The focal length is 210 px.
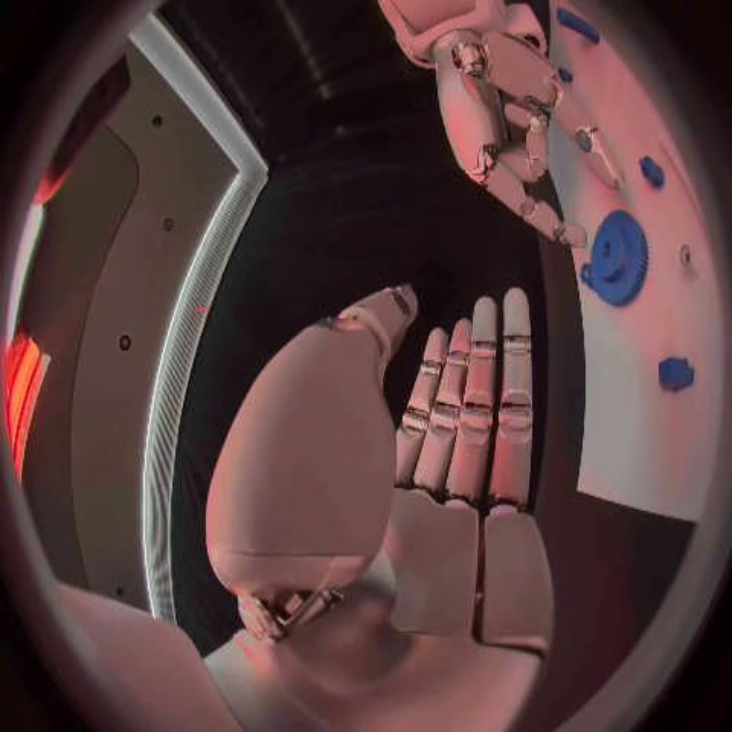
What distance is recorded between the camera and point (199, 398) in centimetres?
77.7

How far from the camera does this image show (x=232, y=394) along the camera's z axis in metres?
0.686

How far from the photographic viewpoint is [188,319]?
2.816 feet

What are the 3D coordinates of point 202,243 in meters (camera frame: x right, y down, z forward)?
(-0.985, -0.575, 0.897)

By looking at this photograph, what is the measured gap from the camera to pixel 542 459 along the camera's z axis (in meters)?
0.208

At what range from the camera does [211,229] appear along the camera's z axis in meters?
0.932

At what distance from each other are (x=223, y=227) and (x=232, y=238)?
85 mm

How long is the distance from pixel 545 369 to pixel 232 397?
901mm

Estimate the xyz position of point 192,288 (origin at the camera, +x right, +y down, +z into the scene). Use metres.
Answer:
(-0.984, -0.340, 0.872)

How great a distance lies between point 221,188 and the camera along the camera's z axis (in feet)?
3.145

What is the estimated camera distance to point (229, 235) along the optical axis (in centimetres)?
102.5

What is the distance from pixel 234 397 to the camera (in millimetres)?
680

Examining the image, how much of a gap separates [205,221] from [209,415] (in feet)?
3.086

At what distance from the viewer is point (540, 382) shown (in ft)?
0.780

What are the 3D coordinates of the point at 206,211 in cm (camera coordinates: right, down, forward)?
(-100.2, -76.0, 89.9)
